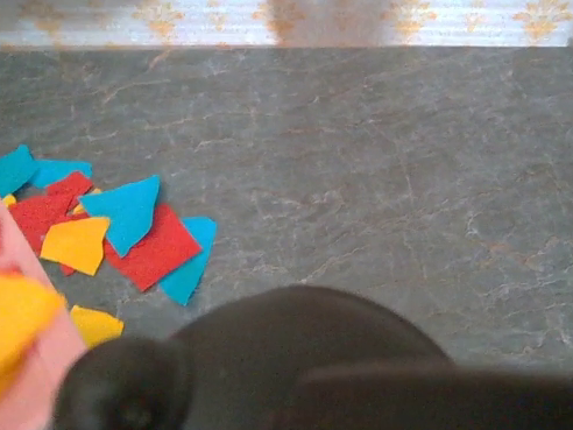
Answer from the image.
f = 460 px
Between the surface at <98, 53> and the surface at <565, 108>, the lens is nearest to the surface at <565, 108>.
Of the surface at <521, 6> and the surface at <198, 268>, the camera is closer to the surface at <198, 268>.
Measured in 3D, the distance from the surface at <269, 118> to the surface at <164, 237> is 16.0 cm.
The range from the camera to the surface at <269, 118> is 46.2 cm.
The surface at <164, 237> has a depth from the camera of 39.4 cm.
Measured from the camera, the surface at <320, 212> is 39.2 cm away.
